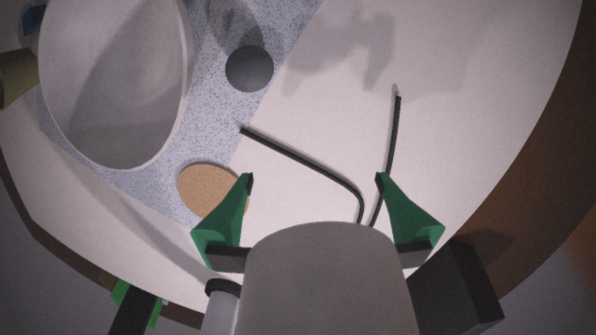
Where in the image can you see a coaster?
[205, 187]

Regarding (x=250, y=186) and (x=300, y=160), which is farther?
(x=300, y=160)

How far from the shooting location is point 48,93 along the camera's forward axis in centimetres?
13.6

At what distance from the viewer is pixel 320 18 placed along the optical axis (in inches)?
6.63

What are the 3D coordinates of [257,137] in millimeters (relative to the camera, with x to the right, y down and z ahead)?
(-40, -30, 227)

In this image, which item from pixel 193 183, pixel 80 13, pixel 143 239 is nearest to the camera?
pixel 80 13

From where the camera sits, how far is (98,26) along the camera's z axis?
149 mm

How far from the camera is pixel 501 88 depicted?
181mm

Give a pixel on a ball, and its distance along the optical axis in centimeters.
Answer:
[249, 68], 15.8 centimeters

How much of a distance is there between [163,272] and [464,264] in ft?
6.039

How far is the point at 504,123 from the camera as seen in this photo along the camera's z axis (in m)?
0.202

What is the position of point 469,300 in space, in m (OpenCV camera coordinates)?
(1.123, 0.868, 1.074)

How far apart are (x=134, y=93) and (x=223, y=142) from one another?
0.117 m

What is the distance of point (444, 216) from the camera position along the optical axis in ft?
0.931

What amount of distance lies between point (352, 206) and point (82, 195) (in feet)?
1.559

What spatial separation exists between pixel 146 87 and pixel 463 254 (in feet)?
6.705

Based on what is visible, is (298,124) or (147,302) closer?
(298,124)

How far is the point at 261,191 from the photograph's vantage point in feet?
0.891

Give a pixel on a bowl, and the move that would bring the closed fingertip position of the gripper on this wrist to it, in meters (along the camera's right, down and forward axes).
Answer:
[116, 76], offset (-0.211, -0.106, 0.027)

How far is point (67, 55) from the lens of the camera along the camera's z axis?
0.142m
